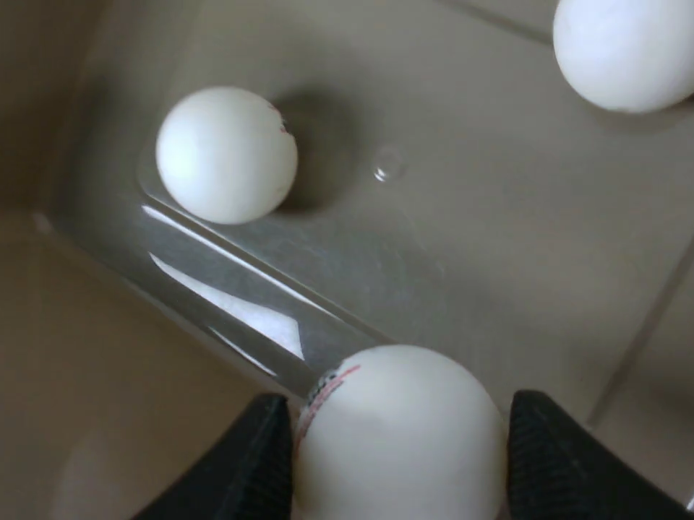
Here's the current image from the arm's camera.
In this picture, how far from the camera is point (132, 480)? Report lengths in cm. 16.0
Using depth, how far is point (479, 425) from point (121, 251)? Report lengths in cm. 16.4
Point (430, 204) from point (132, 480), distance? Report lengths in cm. 10.8
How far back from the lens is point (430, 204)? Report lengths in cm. 19.1
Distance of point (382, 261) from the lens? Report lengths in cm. 19.8
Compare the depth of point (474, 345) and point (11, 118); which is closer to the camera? point (474, 345)
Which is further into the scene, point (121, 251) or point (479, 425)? point (121, 251)
